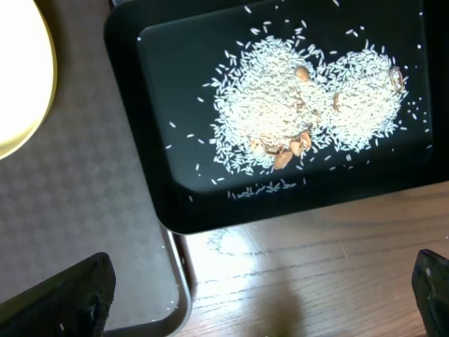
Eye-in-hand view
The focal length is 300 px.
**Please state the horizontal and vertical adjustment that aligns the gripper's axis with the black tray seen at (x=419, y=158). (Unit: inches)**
6.1 in right, 1.7 in down

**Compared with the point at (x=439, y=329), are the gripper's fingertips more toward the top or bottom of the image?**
top

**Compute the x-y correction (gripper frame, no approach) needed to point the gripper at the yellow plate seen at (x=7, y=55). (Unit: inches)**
8.4 in left, 2.0 in up

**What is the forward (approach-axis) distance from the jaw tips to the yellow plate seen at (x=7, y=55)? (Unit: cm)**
19.9 cm

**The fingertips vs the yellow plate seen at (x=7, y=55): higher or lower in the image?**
lower

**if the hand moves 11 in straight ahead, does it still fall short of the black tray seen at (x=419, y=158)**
no

